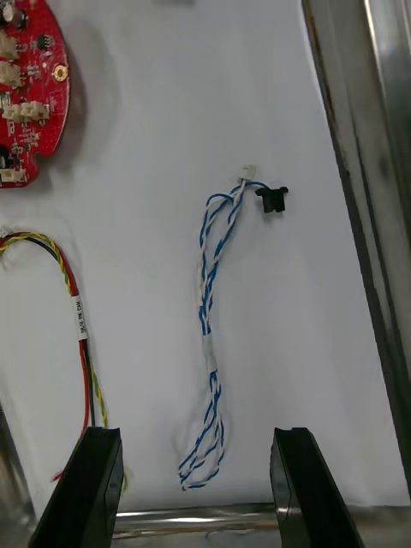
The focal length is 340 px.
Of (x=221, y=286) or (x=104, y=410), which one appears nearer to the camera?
(x=221, y=286)

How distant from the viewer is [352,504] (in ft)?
0.54

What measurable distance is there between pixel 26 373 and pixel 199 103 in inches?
6.78

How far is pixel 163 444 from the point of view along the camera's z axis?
7.21 inches

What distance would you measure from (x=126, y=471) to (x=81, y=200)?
0.15 metres

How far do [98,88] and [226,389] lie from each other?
15.6 centimetres

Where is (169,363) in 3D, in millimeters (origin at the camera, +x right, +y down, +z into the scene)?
(-14, 46, 173)

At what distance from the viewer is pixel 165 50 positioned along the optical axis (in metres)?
0.15

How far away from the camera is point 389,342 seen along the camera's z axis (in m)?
0.15

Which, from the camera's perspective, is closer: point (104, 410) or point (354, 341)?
point (354, 341)

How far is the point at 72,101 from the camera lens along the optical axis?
0.16m

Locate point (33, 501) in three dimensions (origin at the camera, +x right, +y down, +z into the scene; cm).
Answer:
(-10.3, 14.3, 20.9)

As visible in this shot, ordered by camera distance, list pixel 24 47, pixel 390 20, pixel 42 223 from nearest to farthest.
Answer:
pixel 390 20, pixel 24 47, pixel 42 223

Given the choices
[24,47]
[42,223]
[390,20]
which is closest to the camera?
[390,20]

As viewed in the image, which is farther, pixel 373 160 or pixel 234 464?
pixel 234 464

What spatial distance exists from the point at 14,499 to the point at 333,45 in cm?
28.7

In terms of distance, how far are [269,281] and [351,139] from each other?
0.219 feet

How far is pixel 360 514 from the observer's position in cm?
16.0

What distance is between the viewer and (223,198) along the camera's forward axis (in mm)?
152

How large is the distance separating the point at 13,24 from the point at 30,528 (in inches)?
10.61

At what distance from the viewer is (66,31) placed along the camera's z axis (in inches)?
6.05

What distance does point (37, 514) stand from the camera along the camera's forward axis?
0.21 metres

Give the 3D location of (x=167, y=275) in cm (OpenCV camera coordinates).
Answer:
(-1.5, 0.1, 16.4)
